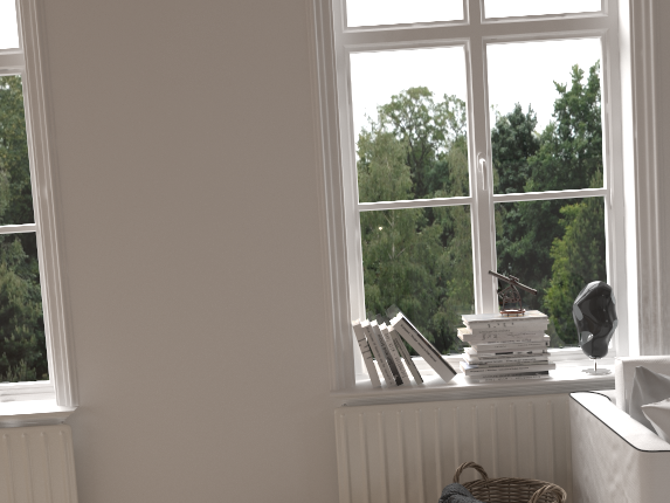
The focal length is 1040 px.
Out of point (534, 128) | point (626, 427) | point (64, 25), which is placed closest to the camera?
point (626, 427)

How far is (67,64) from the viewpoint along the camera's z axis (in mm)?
3713

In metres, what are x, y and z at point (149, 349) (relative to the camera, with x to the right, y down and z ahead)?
(-0.68, 0.36, 3.77)

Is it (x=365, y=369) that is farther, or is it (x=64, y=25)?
(x=365, y=369)

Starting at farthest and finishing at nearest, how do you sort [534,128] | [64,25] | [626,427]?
[534,128] > [64,25] > [626,427]

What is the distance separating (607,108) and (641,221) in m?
0.46

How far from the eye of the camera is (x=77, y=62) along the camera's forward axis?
12.2ft

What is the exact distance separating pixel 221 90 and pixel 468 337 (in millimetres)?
1255

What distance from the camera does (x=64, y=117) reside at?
12.2 ft

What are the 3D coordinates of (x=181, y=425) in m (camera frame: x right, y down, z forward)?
(-0.57, 0.64, 3.79)

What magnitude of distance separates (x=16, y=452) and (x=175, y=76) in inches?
57.8

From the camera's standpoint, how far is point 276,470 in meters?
3.80

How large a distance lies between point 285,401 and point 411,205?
0.88 metres

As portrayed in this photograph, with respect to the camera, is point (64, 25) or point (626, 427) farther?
point (64, 25)

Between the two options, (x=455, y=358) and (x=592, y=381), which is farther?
(x=455, y=358)

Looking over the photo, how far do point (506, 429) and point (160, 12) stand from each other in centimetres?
194

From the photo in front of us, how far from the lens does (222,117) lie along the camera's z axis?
3731mm

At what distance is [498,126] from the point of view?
396cm

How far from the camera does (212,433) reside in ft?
12.4

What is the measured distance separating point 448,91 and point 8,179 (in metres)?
1.70

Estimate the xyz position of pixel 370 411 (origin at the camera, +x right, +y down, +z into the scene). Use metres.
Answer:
(0.13, 0.58, 3.72)

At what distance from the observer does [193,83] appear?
372 cm

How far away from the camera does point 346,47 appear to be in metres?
3.90
